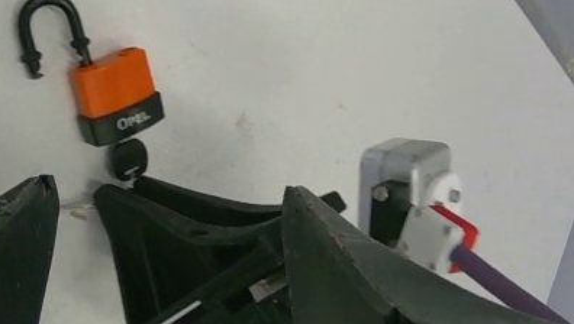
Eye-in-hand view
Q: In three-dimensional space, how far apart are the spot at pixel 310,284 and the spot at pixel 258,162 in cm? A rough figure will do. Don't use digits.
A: Thirty-two centimetres.
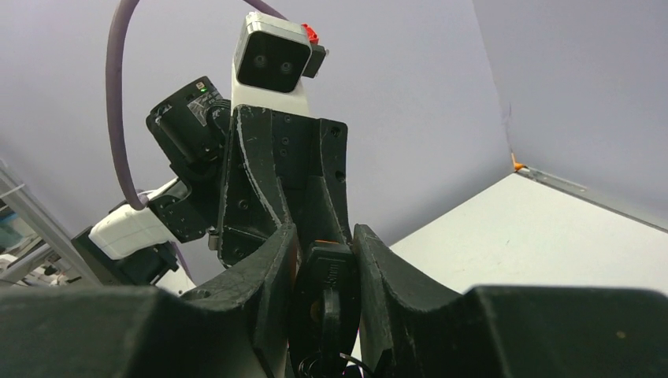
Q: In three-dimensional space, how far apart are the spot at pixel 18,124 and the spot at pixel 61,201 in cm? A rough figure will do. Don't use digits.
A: Sixteen centimetres.
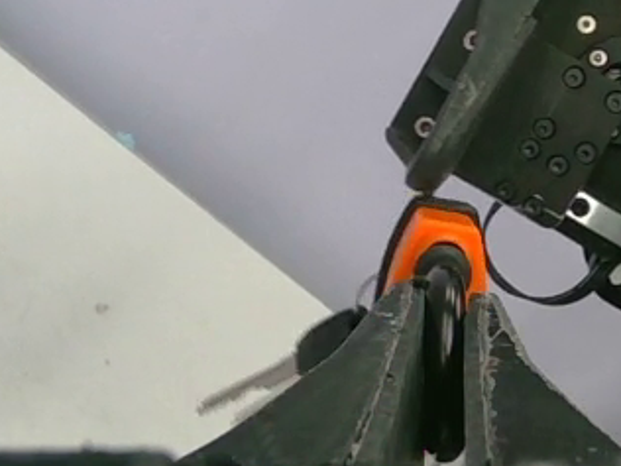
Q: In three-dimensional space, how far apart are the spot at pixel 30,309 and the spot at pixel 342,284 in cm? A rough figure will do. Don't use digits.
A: Thirty-four centimetres.
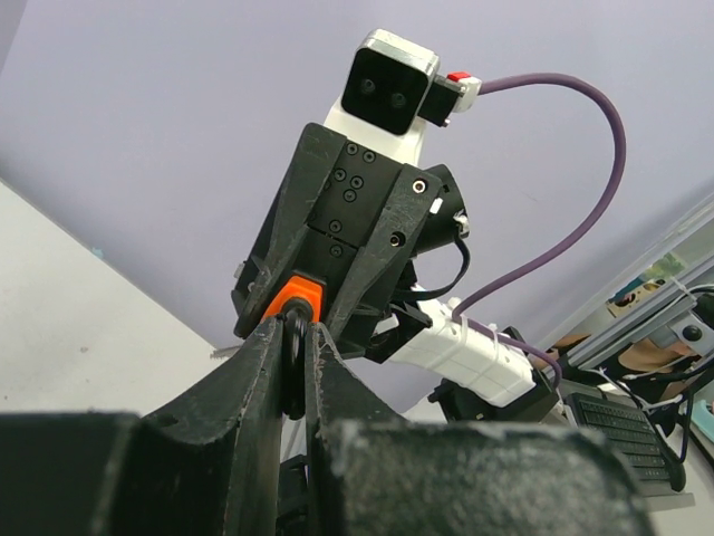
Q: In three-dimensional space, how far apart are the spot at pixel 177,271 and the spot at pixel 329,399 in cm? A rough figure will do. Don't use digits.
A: Eighty-seven centimetres.
